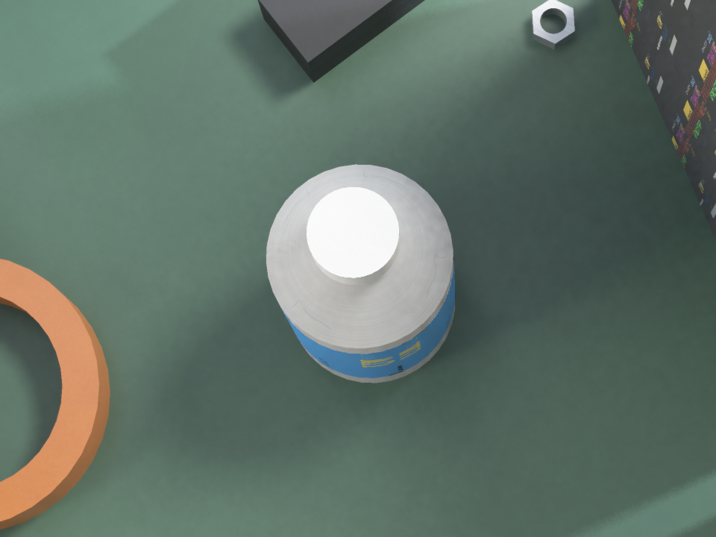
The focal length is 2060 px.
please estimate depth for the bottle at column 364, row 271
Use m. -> Close to 0.664 m.
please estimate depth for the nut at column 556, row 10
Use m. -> Close to 0.808 m.
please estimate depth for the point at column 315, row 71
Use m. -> Close to 0.802 m.
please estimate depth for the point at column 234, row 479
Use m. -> Close to 0.787 m.
